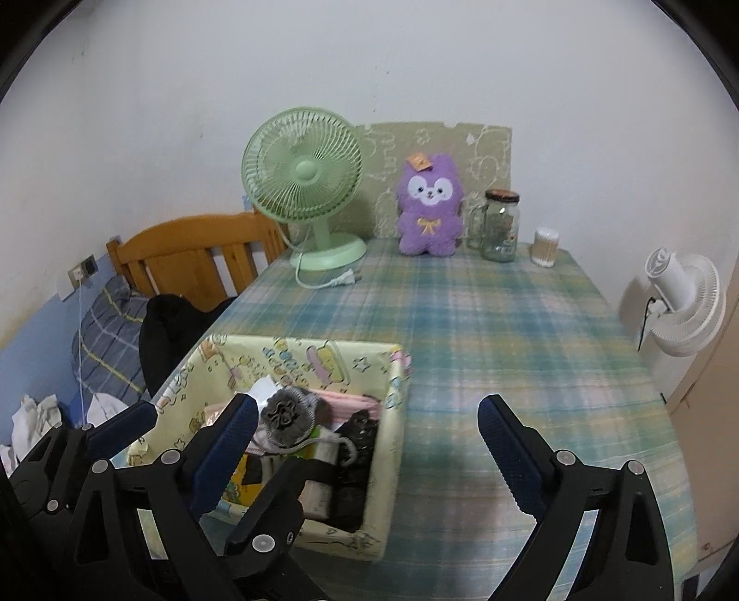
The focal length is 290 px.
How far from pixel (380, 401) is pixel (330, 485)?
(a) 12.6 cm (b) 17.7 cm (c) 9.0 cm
c

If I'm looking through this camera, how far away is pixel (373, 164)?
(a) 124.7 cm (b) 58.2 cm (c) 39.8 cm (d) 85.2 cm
b

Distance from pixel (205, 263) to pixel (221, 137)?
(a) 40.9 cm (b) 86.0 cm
a

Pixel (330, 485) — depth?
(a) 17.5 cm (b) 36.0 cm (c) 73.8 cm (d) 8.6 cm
a

